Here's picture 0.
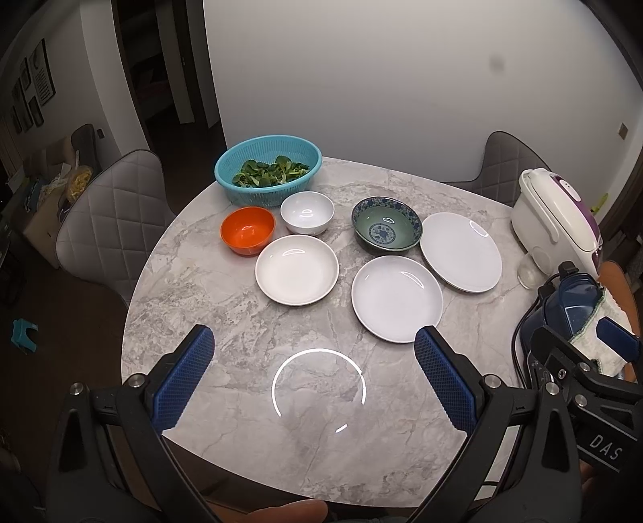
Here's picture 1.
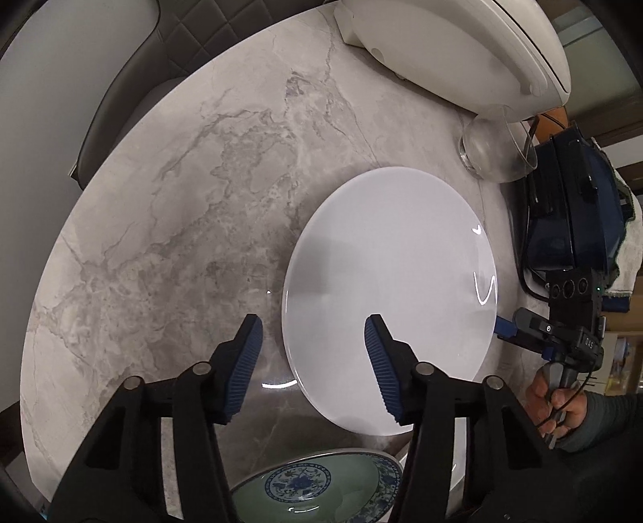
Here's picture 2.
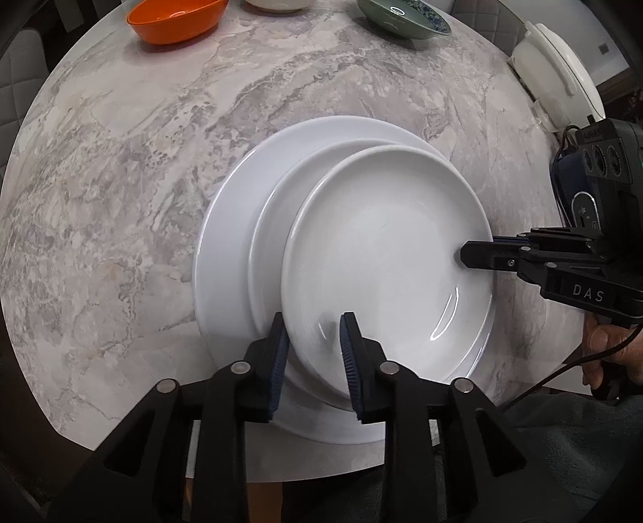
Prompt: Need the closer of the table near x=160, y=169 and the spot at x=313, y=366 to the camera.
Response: spot at x=313, y=366

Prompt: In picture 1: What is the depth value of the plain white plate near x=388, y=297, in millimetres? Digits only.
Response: 218

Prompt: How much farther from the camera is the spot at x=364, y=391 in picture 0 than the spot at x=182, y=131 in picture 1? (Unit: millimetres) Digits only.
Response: 194

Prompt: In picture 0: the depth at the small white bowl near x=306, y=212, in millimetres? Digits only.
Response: 592

